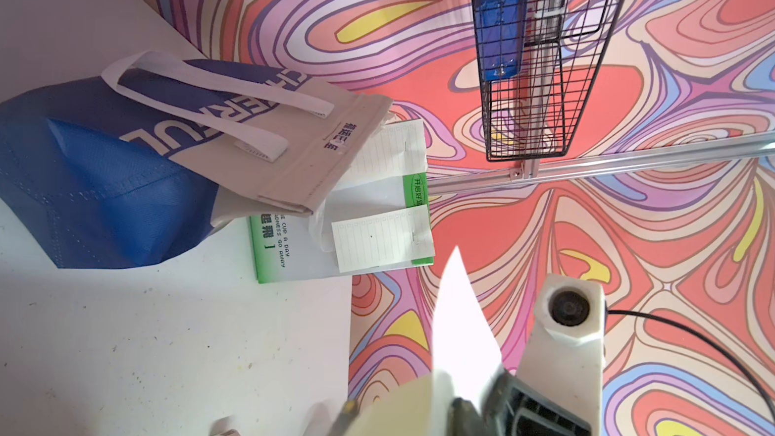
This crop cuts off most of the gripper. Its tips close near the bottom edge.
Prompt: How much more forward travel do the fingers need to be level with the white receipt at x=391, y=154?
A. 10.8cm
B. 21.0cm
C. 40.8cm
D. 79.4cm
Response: C.

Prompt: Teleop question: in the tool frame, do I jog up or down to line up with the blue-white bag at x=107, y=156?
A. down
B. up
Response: B.

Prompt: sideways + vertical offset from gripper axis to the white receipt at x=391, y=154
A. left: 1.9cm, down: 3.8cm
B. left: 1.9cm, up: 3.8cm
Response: A.

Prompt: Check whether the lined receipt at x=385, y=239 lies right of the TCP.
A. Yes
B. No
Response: B.

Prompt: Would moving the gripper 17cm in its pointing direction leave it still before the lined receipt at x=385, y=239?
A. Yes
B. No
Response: A.

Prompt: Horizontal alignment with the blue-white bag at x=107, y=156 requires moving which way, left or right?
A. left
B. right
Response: A.

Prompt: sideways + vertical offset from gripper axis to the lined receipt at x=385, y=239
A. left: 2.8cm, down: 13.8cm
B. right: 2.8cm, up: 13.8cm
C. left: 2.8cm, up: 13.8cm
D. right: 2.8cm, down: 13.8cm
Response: A.

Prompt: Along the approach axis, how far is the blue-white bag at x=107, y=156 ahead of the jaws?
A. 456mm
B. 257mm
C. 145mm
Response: C.

